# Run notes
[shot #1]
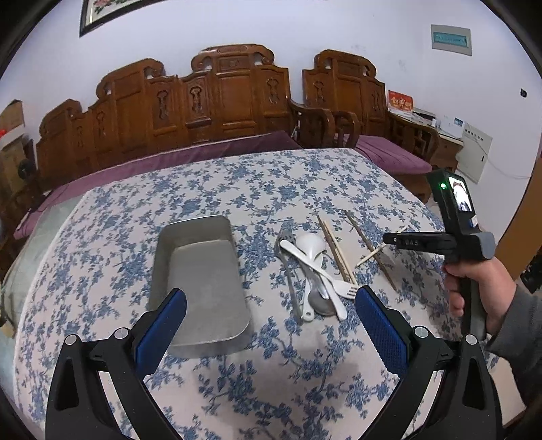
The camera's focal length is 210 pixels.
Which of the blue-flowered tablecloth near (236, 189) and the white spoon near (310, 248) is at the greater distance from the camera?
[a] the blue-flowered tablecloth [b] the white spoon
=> [a]
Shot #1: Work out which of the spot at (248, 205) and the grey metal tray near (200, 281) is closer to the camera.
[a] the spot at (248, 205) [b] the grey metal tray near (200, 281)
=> [b]
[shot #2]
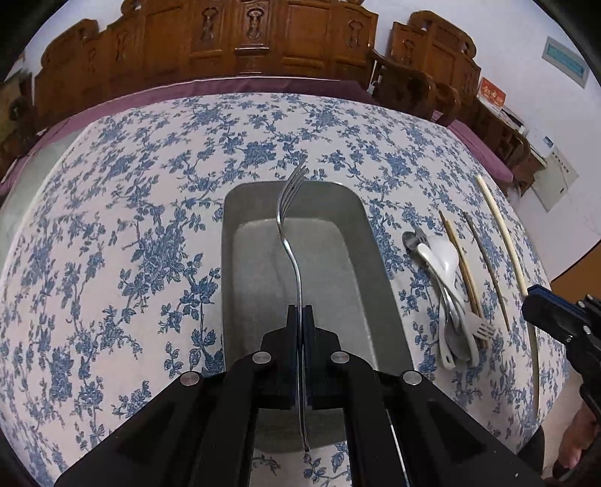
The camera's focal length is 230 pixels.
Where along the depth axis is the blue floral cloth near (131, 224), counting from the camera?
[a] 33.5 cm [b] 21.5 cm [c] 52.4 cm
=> [b]
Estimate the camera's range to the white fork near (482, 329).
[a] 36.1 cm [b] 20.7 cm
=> [b]
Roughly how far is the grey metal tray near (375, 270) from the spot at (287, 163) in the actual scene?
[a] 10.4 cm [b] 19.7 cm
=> [b]
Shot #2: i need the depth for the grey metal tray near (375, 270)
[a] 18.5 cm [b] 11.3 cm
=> [a]
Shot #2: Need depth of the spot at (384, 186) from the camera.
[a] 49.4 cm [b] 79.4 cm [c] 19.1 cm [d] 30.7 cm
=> [d]
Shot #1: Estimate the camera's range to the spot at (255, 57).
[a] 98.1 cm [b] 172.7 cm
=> [a]
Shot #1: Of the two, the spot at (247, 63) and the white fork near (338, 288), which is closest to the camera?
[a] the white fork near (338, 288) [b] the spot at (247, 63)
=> [a]
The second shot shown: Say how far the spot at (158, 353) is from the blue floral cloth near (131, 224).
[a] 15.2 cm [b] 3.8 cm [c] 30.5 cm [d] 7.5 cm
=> [a]
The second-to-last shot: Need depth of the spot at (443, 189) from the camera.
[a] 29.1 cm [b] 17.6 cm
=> [b]
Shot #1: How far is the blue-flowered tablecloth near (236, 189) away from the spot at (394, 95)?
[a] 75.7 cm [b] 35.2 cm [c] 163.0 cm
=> [c]
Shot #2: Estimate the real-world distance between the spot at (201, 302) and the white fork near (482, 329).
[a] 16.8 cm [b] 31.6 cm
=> [b]
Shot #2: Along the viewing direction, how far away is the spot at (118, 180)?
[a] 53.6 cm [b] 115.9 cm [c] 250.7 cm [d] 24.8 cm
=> [d]
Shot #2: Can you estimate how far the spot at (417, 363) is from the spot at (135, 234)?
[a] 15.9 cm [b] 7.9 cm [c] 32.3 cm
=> [c]
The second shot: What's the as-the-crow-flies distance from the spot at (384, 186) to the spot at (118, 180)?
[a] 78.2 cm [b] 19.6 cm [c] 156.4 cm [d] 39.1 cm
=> [d]
